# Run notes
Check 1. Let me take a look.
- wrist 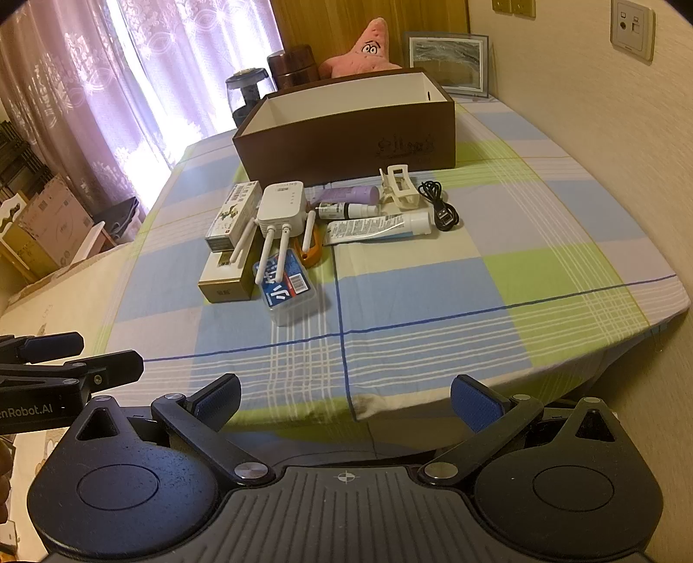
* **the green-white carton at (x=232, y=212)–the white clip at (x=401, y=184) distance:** 23.3 centimeters
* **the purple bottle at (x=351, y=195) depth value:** 43.4 centimeters
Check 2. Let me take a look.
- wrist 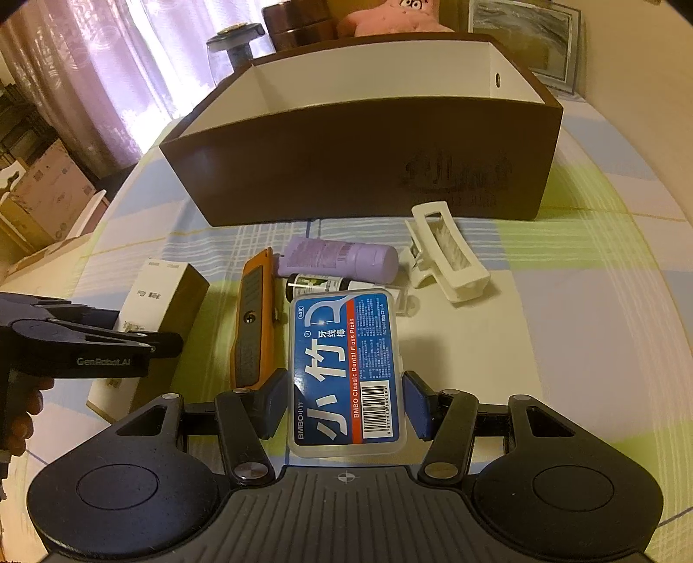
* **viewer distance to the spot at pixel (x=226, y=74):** 45.3 centimeters
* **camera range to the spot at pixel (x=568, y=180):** 27.9 centimeters
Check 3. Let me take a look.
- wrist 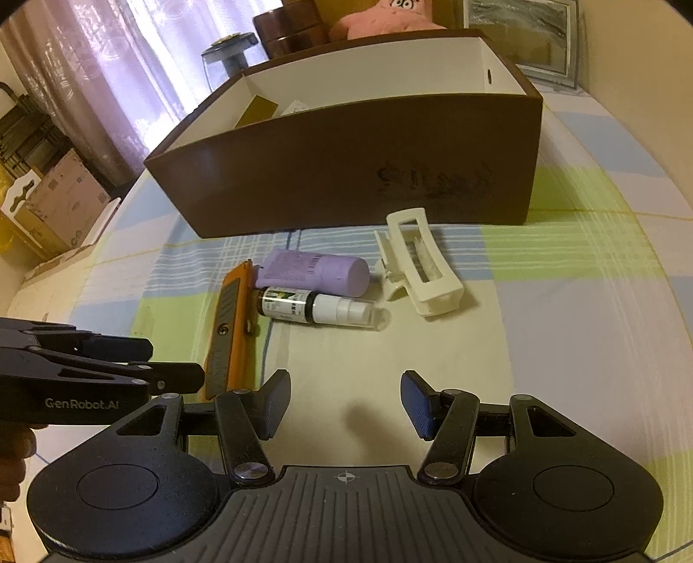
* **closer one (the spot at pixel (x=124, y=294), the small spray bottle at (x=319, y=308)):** the small spray bottle at (x=319, y=308)
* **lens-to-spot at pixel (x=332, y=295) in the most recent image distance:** 22.9 centimeters
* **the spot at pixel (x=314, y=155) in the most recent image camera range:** 22.6 centimeters
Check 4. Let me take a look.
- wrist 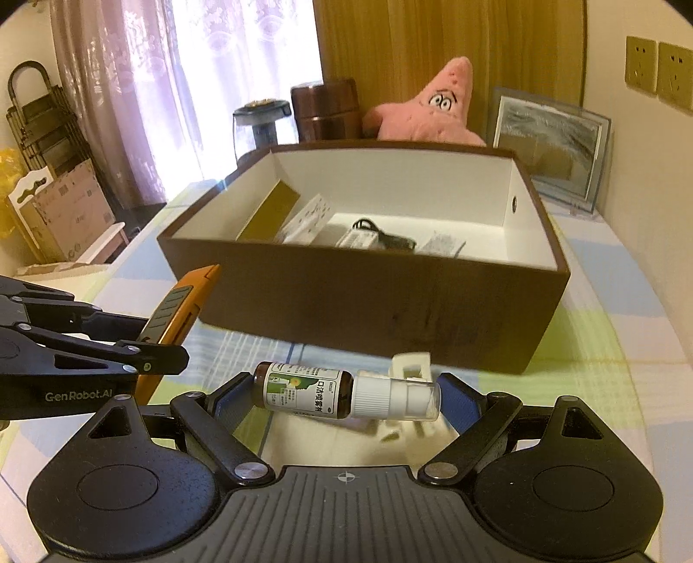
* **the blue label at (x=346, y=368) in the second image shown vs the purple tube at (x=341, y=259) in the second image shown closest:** the blue label
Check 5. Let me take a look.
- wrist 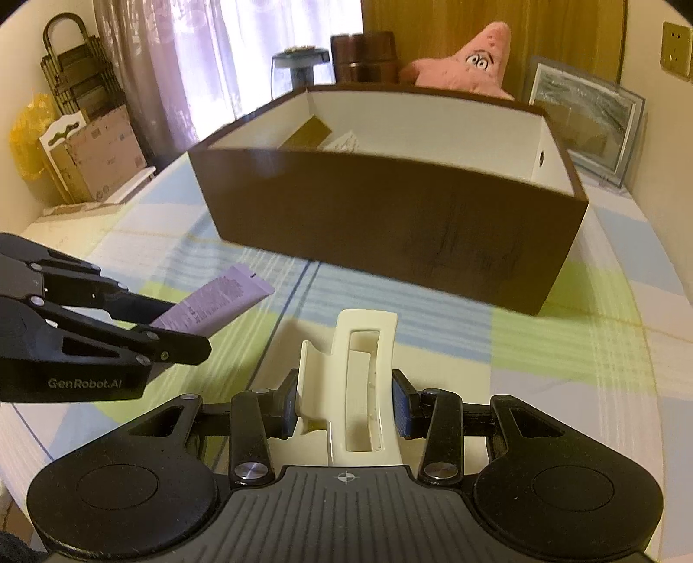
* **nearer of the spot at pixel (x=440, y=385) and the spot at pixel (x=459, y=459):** the spot at pixel (x=459, y=459)
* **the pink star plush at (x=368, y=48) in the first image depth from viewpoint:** 60.6 centimeters
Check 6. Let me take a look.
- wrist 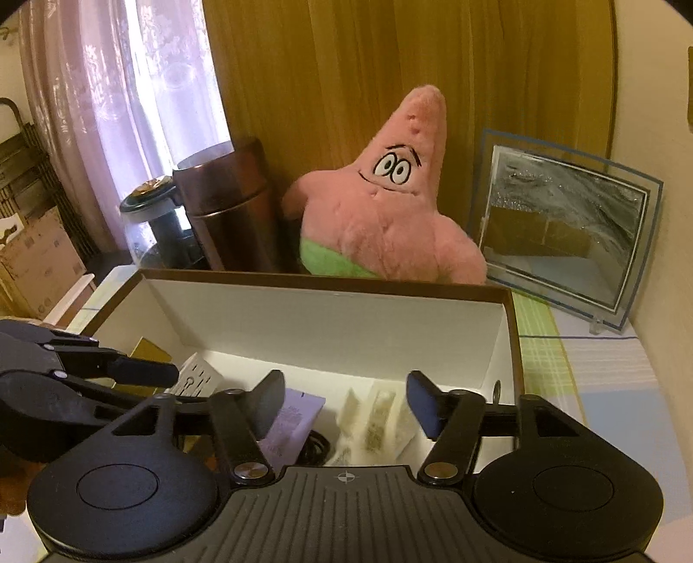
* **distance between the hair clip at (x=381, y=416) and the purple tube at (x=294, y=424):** 7.4 centimeters
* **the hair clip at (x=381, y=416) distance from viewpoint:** 25.9 centimeters
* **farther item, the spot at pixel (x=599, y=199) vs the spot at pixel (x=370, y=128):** the spot at pixel (x=370, y=128)
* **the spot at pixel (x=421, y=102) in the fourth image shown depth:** 44.0 centimeters
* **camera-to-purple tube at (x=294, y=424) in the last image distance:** 22.8 centimeters
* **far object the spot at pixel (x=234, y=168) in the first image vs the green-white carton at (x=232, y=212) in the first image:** the spot at pixel (x=234, y=168) in the first image
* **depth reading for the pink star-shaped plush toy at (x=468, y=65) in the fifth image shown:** 38.4 centimeters
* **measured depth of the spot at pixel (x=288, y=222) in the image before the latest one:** 28.5 centimeters
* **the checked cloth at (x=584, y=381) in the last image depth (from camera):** 24.9 centimeters
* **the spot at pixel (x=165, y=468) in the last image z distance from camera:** 5.2 centimeters
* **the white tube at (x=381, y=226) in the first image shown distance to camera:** 39.7 centimeters
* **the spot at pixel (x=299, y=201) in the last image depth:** 35.9 centimeters
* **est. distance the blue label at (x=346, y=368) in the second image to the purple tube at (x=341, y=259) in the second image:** 12.2 centimeters
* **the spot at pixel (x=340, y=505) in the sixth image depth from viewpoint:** 4.8 centimeters
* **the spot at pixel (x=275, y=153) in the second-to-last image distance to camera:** 23.1 centimeters
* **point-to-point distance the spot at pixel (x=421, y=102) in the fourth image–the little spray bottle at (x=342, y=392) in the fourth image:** 48.9 centimeters
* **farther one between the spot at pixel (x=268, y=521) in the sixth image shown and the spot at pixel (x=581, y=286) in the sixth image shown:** the spot at pixel (x=581, y=286) in the sixth image shown
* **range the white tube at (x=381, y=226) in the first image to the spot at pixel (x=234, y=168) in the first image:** 40.0 centimeters
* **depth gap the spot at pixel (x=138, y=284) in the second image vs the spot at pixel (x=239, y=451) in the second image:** 17.2 centimeters
